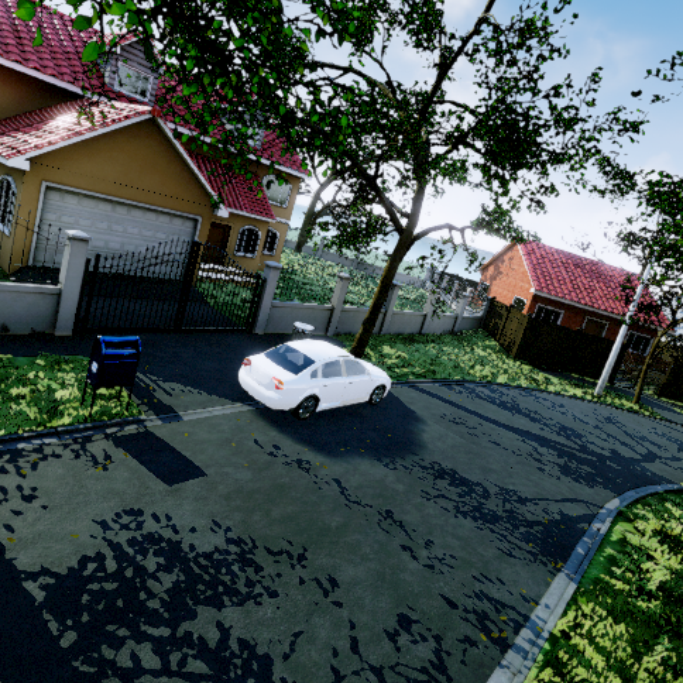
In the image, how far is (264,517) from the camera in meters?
7.17

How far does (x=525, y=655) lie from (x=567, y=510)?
4.77 metres

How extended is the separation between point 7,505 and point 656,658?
8.84m

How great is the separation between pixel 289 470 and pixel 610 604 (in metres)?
5.60

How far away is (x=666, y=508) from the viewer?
11323 millimetres

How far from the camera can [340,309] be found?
18372 mm

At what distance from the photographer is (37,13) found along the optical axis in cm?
1892

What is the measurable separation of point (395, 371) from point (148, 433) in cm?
959

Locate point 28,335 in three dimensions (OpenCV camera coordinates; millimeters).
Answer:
(-7053, -191, 10702)

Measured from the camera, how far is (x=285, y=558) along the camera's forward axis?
650 centimetres

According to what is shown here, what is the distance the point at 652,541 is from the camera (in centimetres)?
940

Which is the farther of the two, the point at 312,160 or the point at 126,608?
the point at 312,160

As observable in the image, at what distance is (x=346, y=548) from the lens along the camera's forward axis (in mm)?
7003

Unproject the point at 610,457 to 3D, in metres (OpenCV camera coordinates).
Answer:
(8.42, 3.59, 13.93)

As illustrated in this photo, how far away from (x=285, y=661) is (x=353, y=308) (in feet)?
48.7

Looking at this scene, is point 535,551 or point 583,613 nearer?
point 583,613

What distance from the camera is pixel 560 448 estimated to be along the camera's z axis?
44.5 feet

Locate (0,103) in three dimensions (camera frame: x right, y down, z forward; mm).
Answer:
(-12332, -8691, 16536)

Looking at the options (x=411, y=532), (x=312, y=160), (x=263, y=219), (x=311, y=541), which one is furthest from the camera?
(x=312, y=160)

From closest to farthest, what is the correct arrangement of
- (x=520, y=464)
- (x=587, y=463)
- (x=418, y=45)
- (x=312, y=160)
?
(x=520, y=464)
(x=587, y=463)
(x=418, y=45)
(x=312, y=160)

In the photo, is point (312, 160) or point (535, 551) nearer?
point (535, 551)

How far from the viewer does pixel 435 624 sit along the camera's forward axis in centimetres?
610

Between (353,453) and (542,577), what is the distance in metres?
4.06
